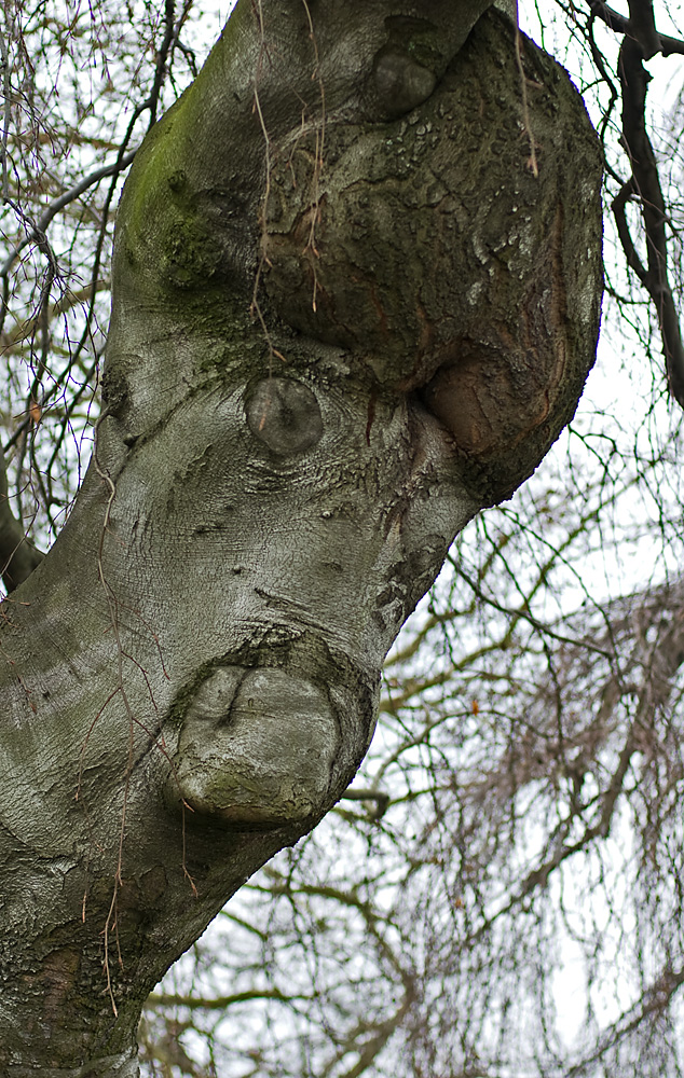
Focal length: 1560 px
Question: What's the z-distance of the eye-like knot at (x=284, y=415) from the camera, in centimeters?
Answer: 169.9

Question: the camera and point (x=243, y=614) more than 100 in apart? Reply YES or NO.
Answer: NO

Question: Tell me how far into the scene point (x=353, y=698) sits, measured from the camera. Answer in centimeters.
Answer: 169.2

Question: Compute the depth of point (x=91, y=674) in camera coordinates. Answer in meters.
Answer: 1.669

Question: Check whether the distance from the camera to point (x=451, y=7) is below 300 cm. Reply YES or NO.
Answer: YES

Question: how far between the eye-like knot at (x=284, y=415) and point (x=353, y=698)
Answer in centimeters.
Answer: 31.7

